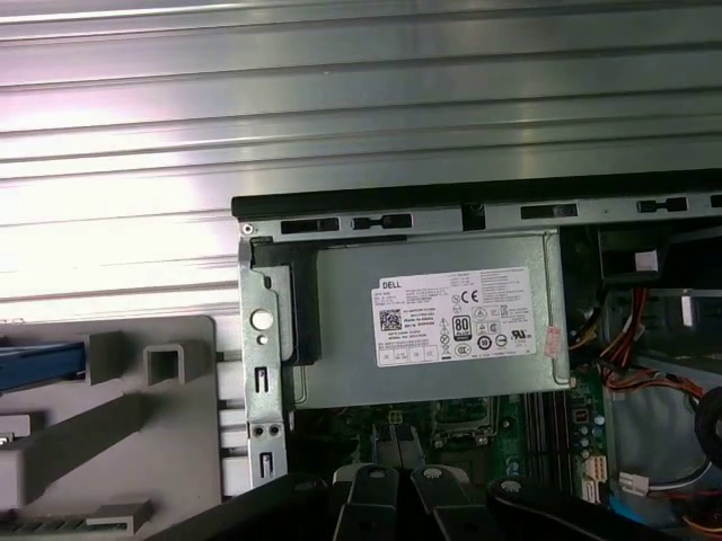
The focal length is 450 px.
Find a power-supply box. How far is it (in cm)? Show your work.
Location: (440, 327)
Edges: (320, 325), (563, 308)
Span in the image = sqrt((563 - 320)^2 + (325 - 308)^2) = 244 px
Real span: about 11.8 cm
Distance from the camera = focal length * real span / span in the image = 450 * 11.8 / 244 = 21.8 cm
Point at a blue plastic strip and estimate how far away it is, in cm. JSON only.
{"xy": [40, 363], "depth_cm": 28.5}
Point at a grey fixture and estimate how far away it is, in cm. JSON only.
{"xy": [158, 417], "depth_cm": 36.3}
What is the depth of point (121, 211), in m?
0.38
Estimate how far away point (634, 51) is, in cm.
38.6
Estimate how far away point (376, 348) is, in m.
0.21
